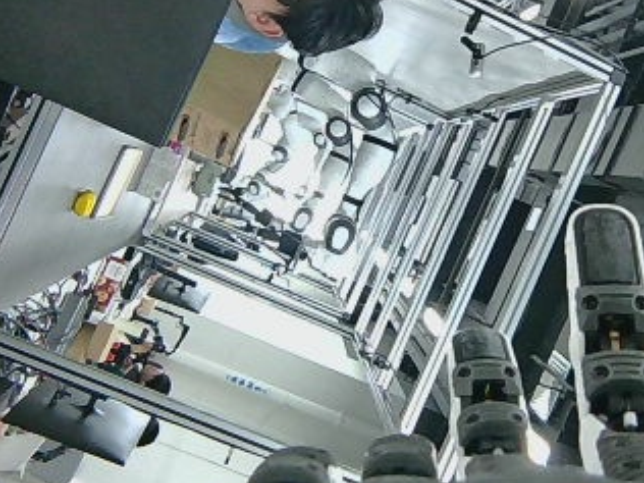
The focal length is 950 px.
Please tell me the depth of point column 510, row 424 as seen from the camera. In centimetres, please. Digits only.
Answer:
21.0
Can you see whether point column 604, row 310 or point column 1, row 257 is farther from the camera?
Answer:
point column 1, row 257
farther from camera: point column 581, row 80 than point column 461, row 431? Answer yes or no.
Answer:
Yes.
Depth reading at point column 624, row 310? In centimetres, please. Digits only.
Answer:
19.8
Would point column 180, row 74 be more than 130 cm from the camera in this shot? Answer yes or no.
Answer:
No.
